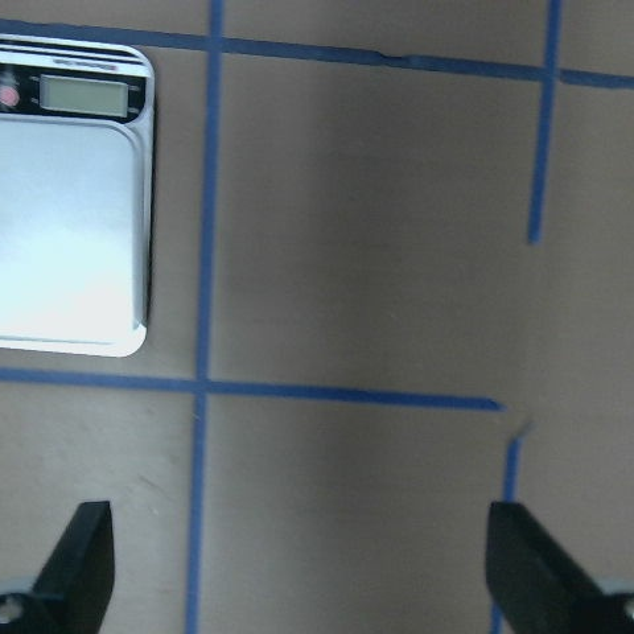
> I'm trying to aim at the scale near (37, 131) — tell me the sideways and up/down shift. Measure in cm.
left by 15.6 cm, up by 10.6 cm
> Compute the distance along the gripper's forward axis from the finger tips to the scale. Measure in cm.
roughly 27.8 cm
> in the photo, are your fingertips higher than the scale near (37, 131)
no
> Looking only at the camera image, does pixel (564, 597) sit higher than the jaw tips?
no
